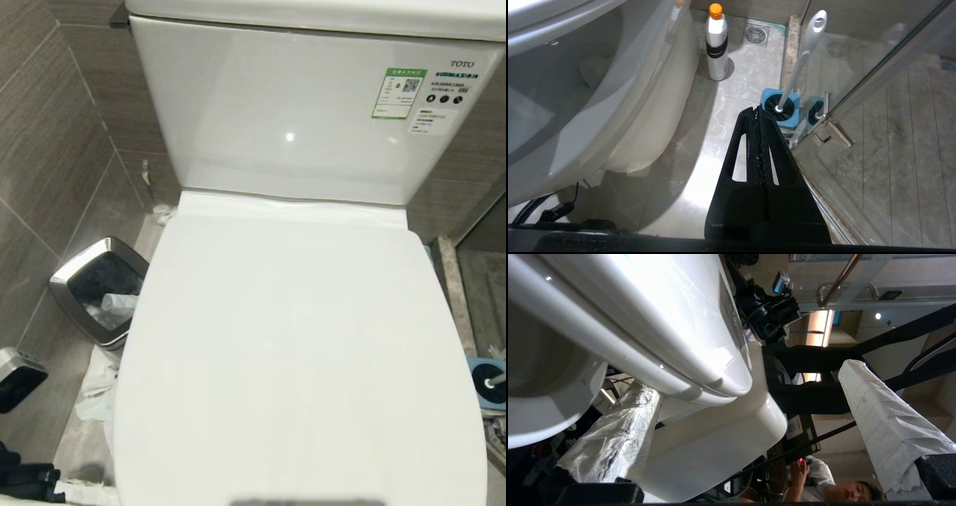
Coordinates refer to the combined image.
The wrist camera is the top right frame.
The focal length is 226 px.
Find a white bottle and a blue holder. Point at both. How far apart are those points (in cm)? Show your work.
White bottle: pixel (717, 41), depth ≈ 53.0 cm
Blue holder: pixel (783, 109), depth ≈ 51.0 cm
Gap across the image ≈ 21.8 cm
Depth gap = 53.0 - 51.0 = 2.0 cm
Straight-line distance = √(gap across the image² + depth gap²) = √(21.8² + 2.0²) = 21.9 cm
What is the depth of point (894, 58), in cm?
21.0
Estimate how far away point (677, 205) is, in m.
0.57
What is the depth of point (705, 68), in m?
0.69
